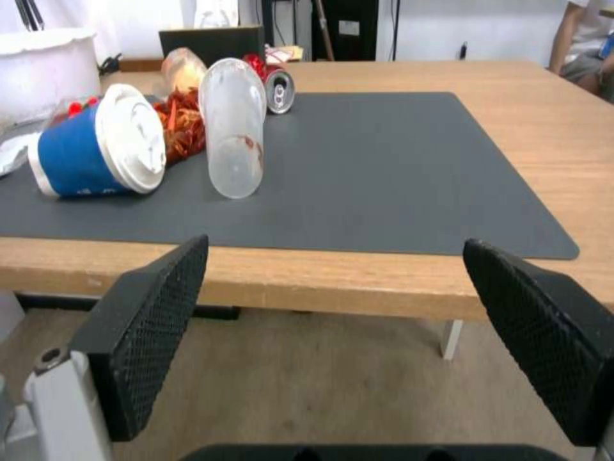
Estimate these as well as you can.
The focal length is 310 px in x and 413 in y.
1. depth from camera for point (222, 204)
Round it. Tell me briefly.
Estimated at 32 cm.
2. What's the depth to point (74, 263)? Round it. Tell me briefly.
Roughly 26 cm from the viewpoint.
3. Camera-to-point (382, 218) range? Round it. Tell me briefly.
Somewhere near 29 cm.
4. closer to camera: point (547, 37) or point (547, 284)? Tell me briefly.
The closer one is point (547, 284).
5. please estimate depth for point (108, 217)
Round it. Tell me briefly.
Somewhere near 31 cm.
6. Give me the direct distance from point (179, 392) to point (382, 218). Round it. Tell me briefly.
It's about 94 cm.
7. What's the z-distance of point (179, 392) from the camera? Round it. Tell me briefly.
Depth: 99 cm.
